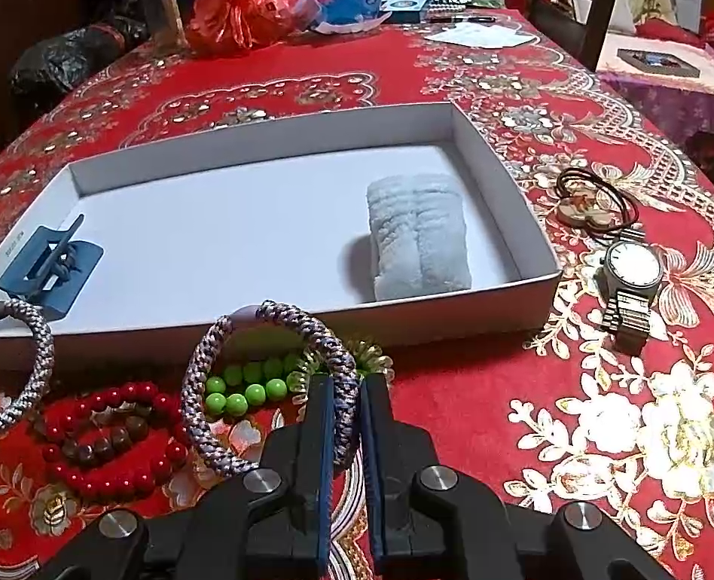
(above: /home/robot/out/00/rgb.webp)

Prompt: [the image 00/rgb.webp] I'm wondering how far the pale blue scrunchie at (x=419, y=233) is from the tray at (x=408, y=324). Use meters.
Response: 0.045 metres

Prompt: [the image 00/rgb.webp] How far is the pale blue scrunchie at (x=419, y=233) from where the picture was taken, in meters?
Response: 0.215 metres

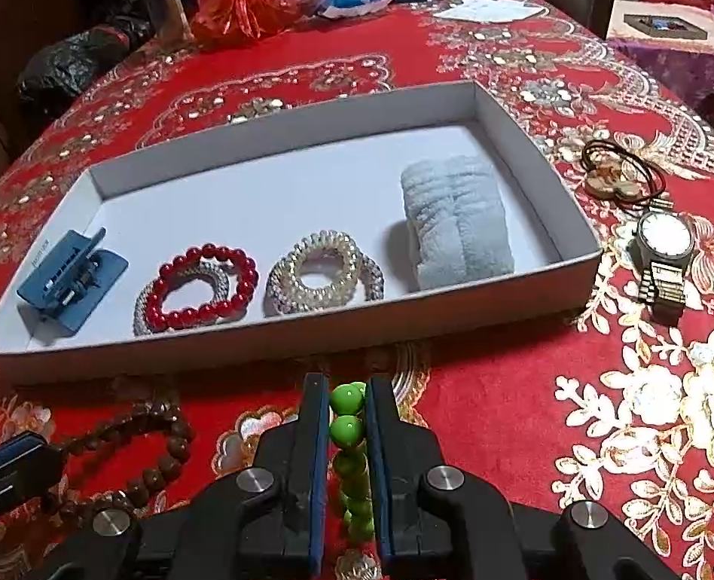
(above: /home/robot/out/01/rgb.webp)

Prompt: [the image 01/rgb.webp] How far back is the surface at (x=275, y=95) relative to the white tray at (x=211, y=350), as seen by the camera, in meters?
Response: 0.264 metres

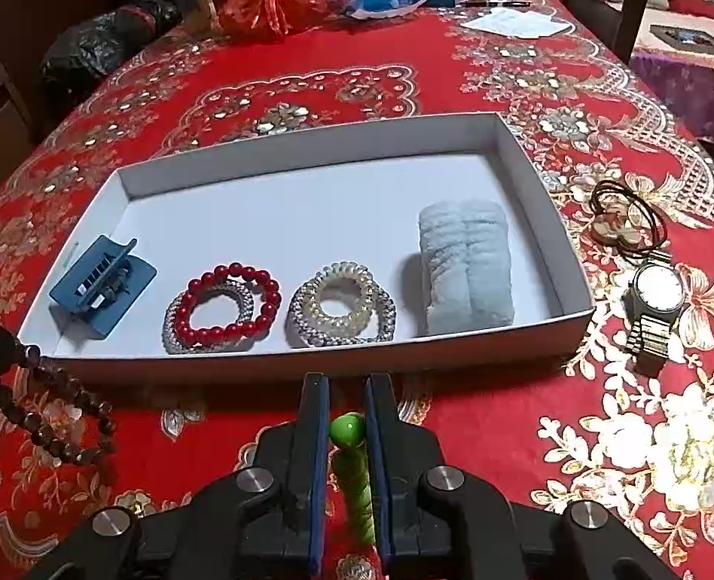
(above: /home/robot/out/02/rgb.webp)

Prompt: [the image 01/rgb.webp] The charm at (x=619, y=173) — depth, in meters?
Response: 0.267 metres

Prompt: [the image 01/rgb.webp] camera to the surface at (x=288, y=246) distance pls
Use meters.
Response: 0.273 metres

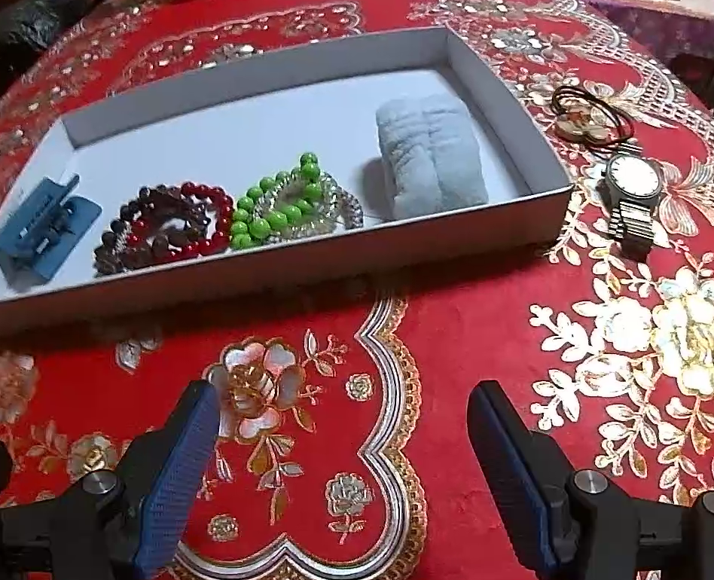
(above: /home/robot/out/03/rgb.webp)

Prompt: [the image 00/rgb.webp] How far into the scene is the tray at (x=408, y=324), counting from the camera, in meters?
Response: 0.197 metres

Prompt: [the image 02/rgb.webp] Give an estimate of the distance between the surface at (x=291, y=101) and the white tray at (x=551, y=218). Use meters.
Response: 0.342 metres

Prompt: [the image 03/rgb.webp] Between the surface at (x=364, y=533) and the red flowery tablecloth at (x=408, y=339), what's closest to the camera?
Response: the surface at (x=364, y=533)

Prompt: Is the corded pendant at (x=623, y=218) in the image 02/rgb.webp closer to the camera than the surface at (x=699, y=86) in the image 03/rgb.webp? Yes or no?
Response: yes

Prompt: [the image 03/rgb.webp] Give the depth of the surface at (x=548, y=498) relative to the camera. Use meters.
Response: 0.073 metres

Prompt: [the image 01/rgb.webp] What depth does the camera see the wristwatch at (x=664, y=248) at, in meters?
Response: 0.206 metres

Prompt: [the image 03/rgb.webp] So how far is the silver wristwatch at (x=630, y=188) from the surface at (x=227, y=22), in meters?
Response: 0.503 metres

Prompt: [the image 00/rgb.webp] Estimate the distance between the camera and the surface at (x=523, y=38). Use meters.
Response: 0.620 metres

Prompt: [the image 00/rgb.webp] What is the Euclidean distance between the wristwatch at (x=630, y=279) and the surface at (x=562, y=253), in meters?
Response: 0.047 metres

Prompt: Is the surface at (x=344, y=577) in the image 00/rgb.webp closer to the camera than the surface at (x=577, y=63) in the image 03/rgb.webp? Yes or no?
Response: yes

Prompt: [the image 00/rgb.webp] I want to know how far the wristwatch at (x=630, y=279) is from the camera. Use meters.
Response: 0.214 metres

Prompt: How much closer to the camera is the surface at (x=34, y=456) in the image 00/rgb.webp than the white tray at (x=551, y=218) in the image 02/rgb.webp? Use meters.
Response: 0.082 metres

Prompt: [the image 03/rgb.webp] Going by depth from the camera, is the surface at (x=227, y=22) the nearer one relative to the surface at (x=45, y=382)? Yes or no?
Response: no

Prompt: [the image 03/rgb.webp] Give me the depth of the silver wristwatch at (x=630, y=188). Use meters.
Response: 0.220 metres

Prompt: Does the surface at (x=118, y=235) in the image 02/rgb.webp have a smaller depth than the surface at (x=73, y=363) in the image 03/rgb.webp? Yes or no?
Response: no

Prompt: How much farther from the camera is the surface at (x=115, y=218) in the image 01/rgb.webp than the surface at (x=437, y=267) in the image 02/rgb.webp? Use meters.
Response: 0.101 metres

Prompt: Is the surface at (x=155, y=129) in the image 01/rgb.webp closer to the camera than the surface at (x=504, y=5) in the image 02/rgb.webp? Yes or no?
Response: yes

